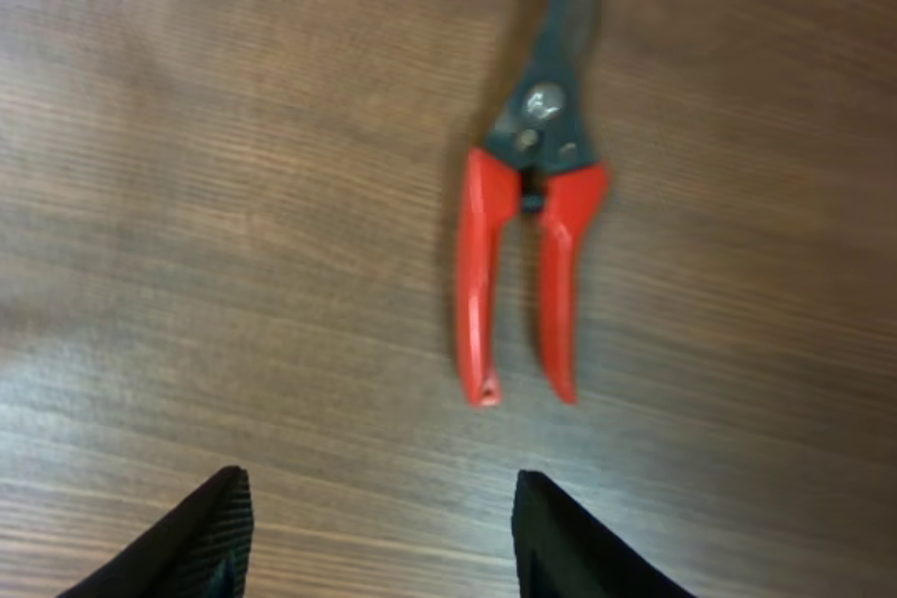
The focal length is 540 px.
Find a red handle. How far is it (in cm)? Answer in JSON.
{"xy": [578, 188], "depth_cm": 19.1}
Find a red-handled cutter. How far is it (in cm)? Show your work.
Position in the image: (534, 150)
Edges: (463, 195), (597, 210)
Span in pixels = √((597 - 463)² + (210 - 195)²) = 135 px
Real span ≈ 4.9 cm
Depth = focal length · real span / span in pixels = 540 · 4.9 / 135 = 19.6 cm
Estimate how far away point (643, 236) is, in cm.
21.3
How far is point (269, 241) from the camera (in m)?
0.207
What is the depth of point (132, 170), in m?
0.198
